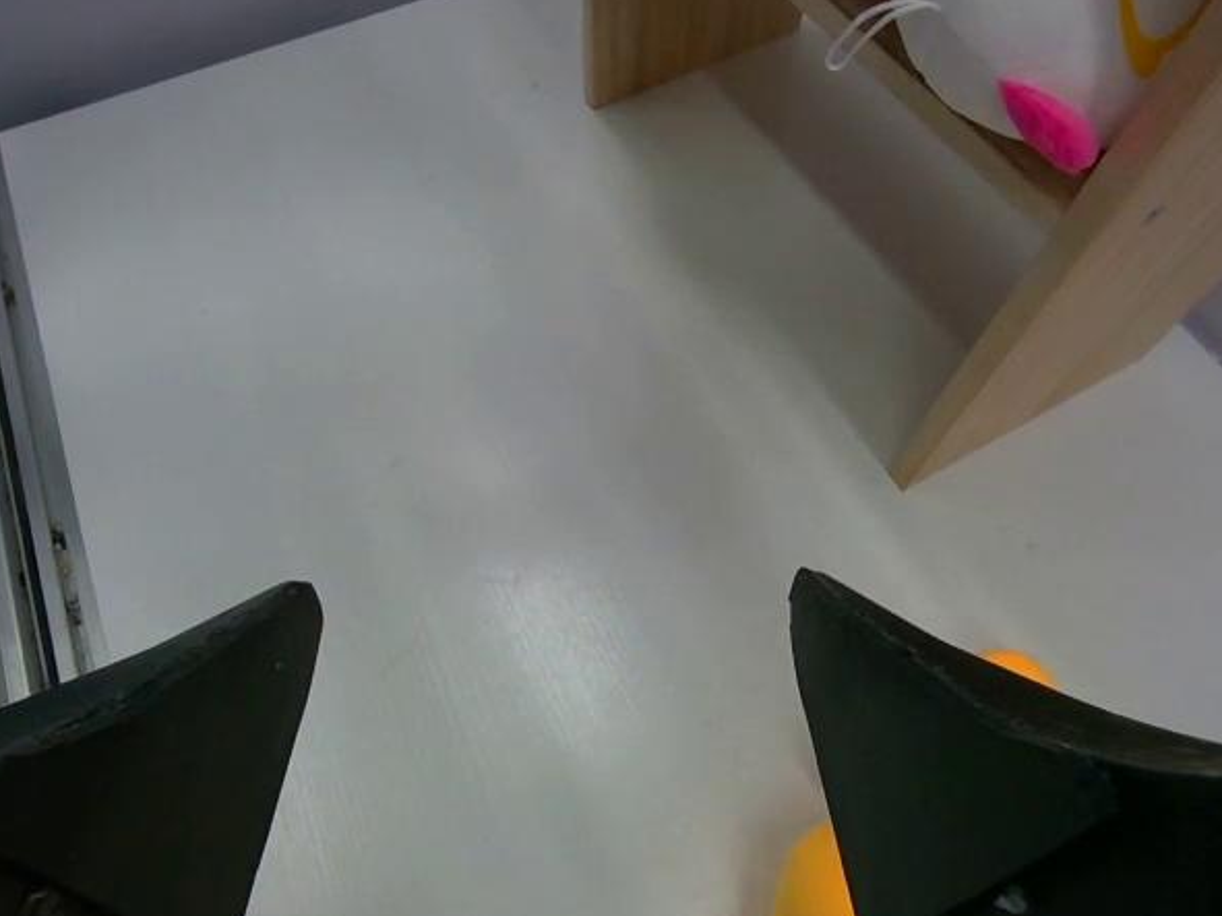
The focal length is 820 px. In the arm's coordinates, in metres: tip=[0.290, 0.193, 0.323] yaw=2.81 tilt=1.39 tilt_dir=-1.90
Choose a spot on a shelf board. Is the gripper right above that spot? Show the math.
Shelf board: at (1005, 162)
Going straight down, the gripper lands at: (567, 824)
Error right in the picture ≈ 0.171 m
Error up in the picture ≈ 0.208 m
Picture right, in the arm's axes = (cos(yaw), sin(yaw)) = (cos(2.81), sin(2.81)) = (-0.946, 0.326)
Picture up, in the arm's axes = (-sin(yaw), cos(yaw)) = (-0.326, -0.946)
Move = error right × picture right + error up × picture up = 0.171 × (-0.946, 0.326) + 0.208 × (-0.326, -0.946) = (-0.230, -0.141) m
Target = tip + move = (0.290, 0.193) + (-0.230, -0.141) = (0.060, 0.052) m
Distance to move = √((-0.230)² + (-0.141)²) = 0.270 m
Lined up (within 0.02 m)? 0.270 ≥ 0.02, so no
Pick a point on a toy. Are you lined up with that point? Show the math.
Toy: at (1047, 65)
Going straight down, the gripper lands at: (567, 824)
Error right in the picture ≈ 0.160 m
Error up in the picture ≈ 0.198 m
Picture right, in the arm's axes = (cos(yaw), sin(yaw)) = (cos(2.81), sin(2.81)) = (-0.946, 0.326)
Picture up, in the arm's axes = (-sin(yaw), cos(yaw)) = (-0.326, -0.946)
Move = error right × picture right + error up × picture up = 0.160 × (-0.946, 0.326) + 0.198 × (-0.326, -0.946) = (-0.216, -0.135) m
Target = tip + move = (0.290, 0.193) + (-0.216, -0.135) = (0.074, 0.058) m
Distance to move = √((-0.216)² + (-0.135)²) = 0.255 m
Lined up (within 0.02 m)? 0.255 ≥ 0.02, so no
